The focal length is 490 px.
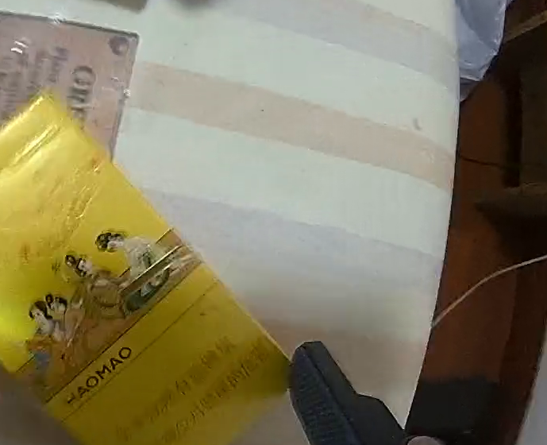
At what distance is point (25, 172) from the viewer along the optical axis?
0.103m

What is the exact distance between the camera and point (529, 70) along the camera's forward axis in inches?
22.94

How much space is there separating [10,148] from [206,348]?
0.221 feet

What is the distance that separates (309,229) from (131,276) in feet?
0.181

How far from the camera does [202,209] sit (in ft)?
0.437

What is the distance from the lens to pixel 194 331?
112 millimetres

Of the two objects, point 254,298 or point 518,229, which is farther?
point 518,229

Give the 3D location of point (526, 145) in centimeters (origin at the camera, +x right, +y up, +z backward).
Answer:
(34.5, 9.8, -58.9)

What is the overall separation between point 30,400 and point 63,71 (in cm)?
9.4

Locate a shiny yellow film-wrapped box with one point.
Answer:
[91, 283]

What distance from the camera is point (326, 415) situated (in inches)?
3.58

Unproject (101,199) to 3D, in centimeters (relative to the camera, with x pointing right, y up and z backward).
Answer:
(-3.9, 0.5, -10.8)

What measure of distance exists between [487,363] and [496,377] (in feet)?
0.123

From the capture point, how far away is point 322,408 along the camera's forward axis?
0.093 metres

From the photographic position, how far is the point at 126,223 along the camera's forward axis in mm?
109

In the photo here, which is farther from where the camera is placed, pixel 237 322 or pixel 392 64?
pixel 392 64

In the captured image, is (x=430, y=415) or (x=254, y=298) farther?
(x=430, y=415)

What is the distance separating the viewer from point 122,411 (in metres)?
0.106
